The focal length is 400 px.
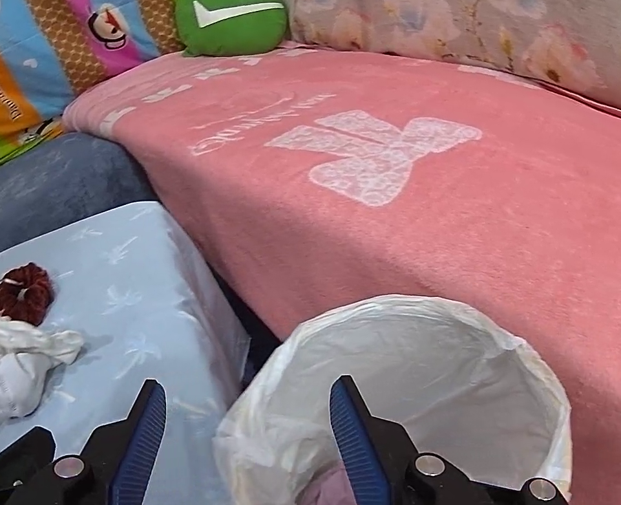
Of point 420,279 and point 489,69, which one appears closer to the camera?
point 420,279

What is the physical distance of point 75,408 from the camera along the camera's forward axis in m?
0.28

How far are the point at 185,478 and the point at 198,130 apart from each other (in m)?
0.52

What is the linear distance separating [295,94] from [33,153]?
0.74 metres

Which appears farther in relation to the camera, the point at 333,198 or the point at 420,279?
the point at 333,198

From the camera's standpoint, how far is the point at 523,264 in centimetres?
32.4

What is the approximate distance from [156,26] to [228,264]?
92.8 cm

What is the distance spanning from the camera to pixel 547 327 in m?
0.27

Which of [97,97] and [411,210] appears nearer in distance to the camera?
[411,210]

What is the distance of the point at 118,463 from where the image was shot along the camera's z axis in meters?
0.07

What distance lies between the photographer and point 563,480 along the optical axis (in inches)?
7.71

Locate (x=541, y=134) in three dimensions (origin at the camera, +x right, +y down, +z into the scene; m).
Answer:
(0.359, -0.185, 0.522)

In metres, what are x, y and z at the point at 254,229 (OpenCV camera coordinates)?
(-0.070, -0.030, 0.503)

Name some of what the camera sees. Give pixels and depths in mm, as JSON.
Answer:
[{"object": "green cushion", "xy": [232, 17], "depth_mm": 1063}, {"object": "pink blanket", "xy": [472, 221], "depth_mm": 376}]

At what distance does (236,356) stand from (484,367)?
349 mm

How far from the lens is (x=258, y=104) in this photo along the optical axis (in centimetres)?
69.1

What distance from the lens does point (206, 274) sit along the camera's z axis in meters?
0.53

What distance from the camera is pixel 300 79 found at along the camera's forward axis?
2.614ft
